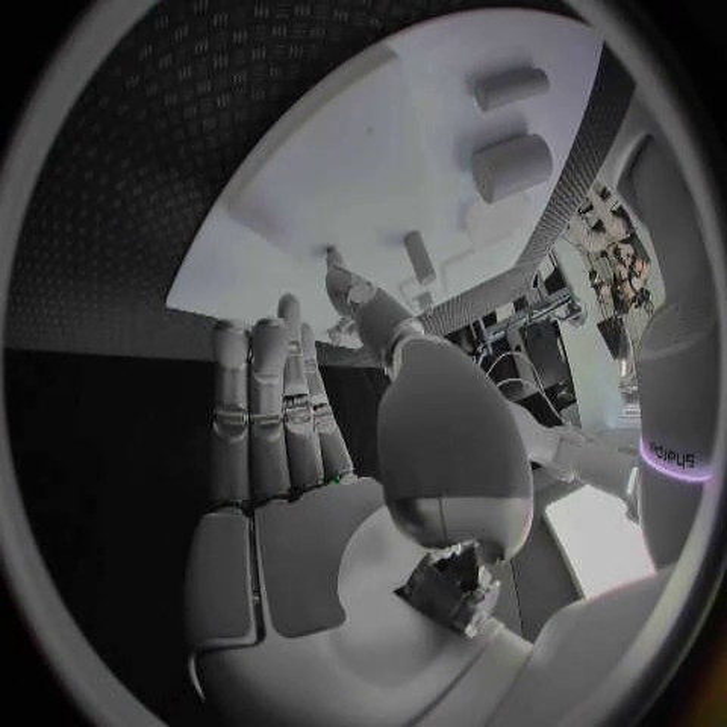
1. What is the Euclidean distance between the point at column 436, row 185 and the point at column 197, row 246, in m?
~0.182m.
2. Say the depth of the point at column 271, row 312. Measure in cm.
~21.4cm.
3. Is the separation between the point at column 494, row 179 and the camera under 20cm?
Yes.
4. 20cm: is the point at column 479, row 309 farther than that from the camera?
Yes.
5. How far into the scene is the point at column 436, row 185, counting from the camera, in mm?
~132mm.
